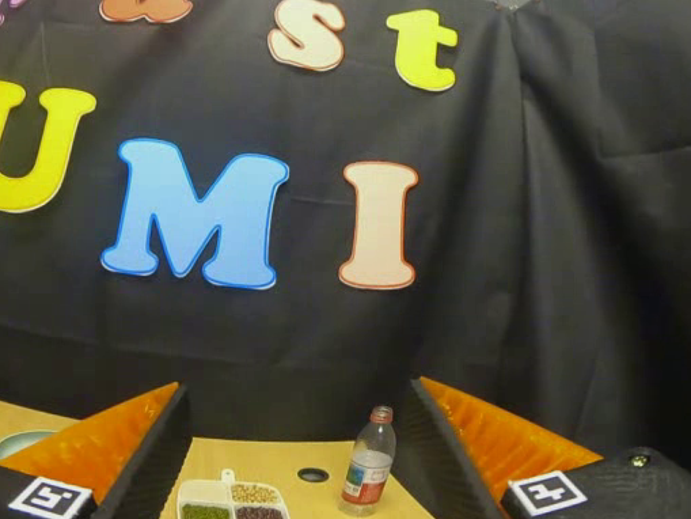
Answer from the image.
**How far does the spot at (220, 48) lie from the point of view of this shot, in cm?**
88.1 cm

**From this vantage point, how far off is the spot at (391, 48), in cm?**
101.8 cm

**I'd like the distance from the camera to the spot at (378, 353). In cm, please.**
93.4 cm

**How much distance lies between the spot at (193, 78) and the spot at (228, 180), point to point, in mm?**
290 mm

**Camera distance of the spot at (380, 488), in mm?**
568 mm

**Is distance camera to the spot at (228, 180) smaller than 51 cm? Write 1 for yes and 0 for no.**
0

